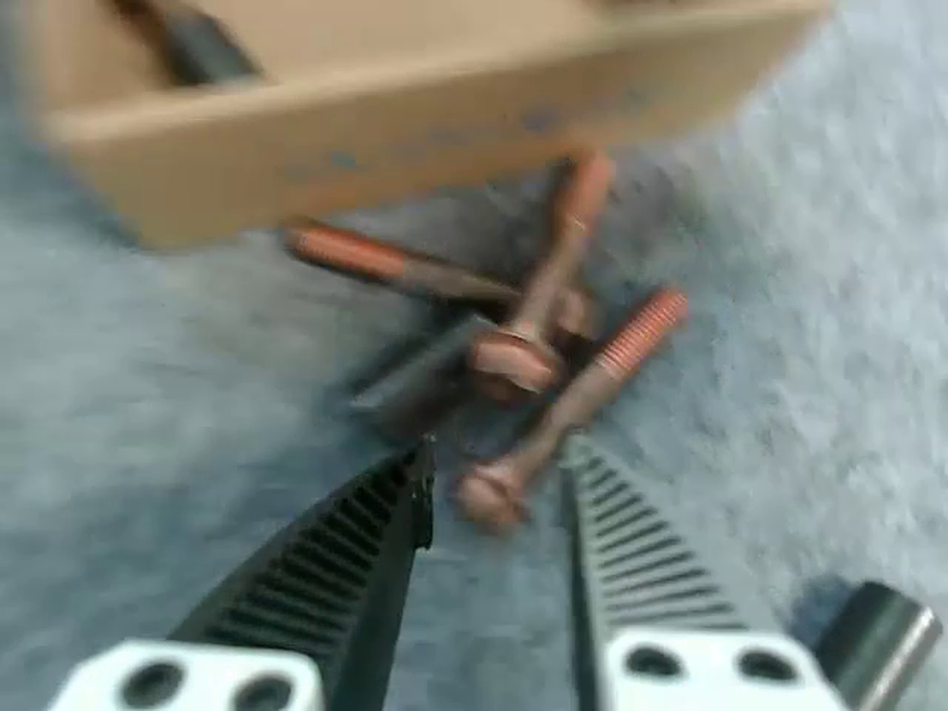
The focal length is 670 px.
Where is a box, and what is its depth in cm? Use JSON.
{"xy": [382, 99], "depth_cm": 12.6}
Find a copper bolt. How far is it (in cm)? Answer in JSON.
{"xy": [492, 489], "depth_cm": 14.3}
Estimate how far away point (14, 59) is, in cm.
17.4
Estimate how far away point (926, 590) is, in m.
0.16
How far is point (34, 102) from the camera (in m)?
0.17
